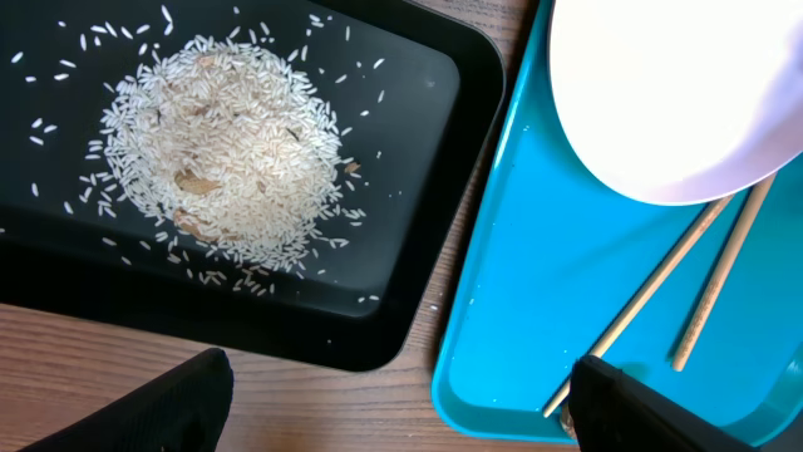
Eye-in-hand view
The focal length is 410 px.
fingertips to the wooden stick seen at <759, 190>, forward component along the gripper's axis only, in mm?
169 millimeters
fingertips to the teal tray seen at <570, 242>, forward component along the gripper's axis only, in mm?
157 millimeters
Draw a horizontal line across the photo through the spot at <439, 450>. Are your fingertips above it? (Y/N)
Y
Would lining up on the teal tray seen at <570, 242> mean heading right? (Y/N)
Y
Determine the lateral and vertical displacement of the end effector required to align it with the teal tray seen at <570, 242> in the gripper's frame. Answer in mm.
Right: 107 millimeters, down: 51 millimeters
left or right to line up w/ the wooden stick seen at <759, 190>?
Right
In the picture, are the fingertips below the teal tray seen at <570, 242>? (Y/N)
Y
